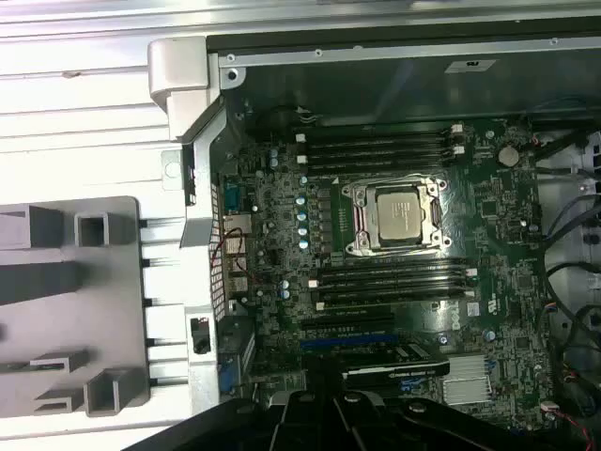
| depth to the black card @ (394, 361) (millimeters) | 291 |
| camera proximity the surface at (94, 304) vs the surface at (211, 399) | surface at (211, 399) |
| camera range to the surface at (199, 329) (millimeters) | 204 |
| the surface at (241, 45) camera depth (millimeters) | 210 |
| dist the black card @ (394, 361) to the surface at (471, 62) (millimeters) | 221 |
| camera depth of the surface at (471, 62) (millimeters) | 240 |
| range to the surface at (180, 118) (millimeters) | 211 |
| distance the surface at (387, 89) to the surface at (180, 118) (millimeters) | 153 |
